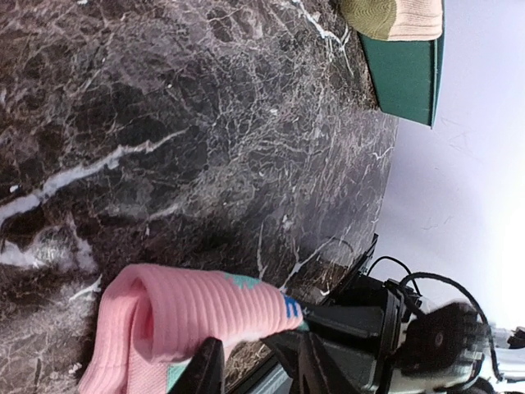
1. Subtracting the camera distance of the pink sock located at 159,311 from that of the tan sock located at 381,20, is the result positive or negative?
positive
2. If the tan sock located at 381,20 and the pink sock located at 159,311 traded places in a tray, with the pink sock located at 159,311 moving to where the tan sock located at 381,20 is, which way in the image would the pink sock located at 159,311 move, left or right?
right
3. If the camera focused exactly on the pink sock located at 159,311, would the tan sock located at 381,20 be blurred because it lies behind the focus or in front of the focus?
behind the focus
4. Switching this landscape shot to portrait by rotating it 90 degrees to the right, is the pink sock located at 159,311 below or above the tan sock located at 381,20?
above
5. In a top-to-bottom list of what's in the photo, would the tan sock located at 381,20 be placed after the pink sock located at 159,311?
no
6. Printing this photo line by line beginning at the top, would the tan sock located at 381,20 start printing earlier than the pink sock located at 159,311?
yes
